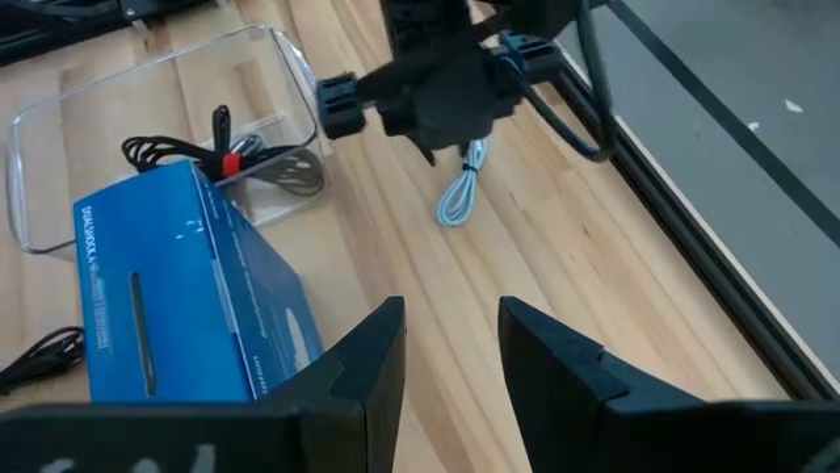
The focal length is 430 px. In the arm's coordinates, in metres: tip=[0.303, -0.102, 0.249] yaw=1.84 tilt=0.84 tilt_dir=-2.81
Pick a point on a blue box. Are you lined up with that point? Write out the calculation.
Blue box: at (202, 333)
Spot straight below the gripper: (453, 412)
Error right in the image ≈ -0.108 m
Error up in the image ≈ 0.013 m
Image right, in the arm's axes = (cos(yaw), sin(yaw)) = (cos(1.84), sin(1.84)) = (-0.266, 0.964)
Image up, in the arm's axes = (-sin(yaw), cos(yaw)) = (-0.964, -0.266)
Move = error right · image right + error up · image up = -0.108 · (-0.266, 0.964) + 0.013 · (-0.964, -0.266) = (0.016, -0.108) m
Target = tip + move = (0.303, -0.102) + (0.016, -0.108) = (0.319, -0.210) m
Length of the move = √(0.016² + (-0.108)²) = 0.109 m
Lined up (within 0.02 m)? 0.109 ≥ 0.02, so no
